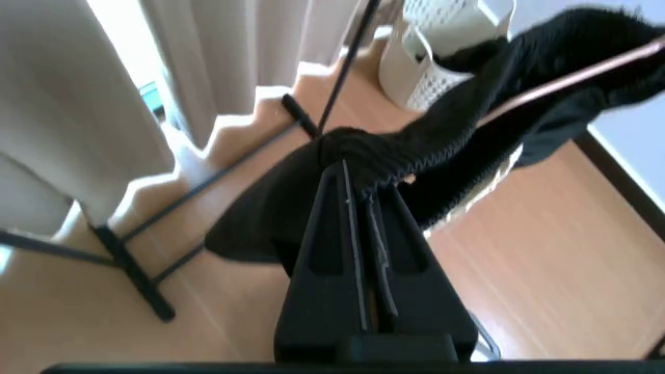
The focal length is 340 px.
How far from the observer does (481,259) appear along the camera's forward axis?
130.5 centimetres

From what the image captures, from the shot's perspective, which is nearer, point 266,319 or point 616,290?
point 266,319

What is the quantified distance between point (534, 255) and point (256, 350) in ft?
3.666

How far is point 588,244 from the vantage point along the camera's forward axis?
4.603 ft

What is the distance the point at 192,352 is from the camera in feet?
3.343

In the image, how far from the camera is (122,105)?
733 mm

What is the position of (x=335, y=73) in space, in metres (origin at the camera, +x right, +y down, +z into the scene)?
(0.022, -0.455, 1.348)

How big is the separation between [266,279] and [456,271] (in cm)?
70.3

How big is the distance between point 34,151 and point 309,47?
2.675 feet

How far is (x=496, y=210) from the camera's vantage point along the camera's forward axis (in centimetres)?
137.2

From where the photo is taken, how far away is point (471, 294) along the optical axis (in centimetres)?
125.6

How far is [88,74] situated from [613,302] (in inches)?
73.38

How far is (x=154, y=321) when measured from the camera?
39.92 inches

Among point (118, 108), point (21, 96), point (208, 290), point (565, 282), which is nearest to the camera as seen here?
point (21, 96)

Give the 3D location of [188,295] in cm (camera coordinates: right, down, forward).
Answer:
(-43.8, 33.7, 104.9)

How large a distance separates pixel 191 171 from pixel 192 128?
0.208 meters

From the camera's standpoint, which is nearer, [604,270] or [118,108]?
[118,108]

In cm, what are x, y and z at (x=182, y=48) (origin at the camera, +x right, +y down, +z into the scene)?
(-31.0, -29.4, 71.0)

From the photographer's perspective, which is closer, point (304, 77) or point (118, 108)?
point (118, 108)

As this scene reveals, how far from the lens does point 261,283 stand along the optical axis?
1.099 m

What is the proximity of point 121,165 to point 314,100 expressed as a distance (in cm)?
69.2

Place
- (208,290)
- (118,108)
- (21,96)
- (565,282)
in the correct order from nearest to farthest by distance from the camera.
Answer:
1. (21,96)
2. (118,108)
3. (208,290)
4. (565,282)

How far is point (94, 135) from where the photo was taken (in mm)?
763
